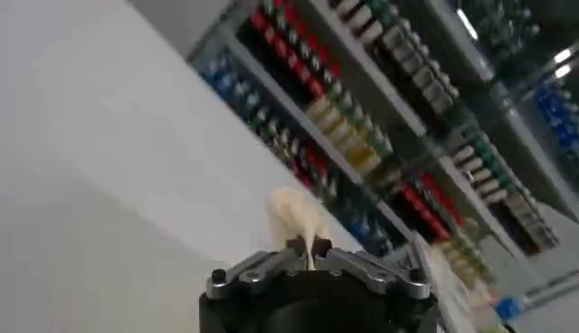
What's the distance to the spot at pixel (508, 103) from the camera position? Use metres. 1.142 m
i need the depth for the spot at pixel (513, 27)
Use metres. 1.194 m
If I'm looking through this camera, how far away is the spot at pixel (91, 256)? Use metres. 0.226 m
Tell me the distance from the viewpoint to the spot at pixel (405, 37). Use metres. 1.216 m
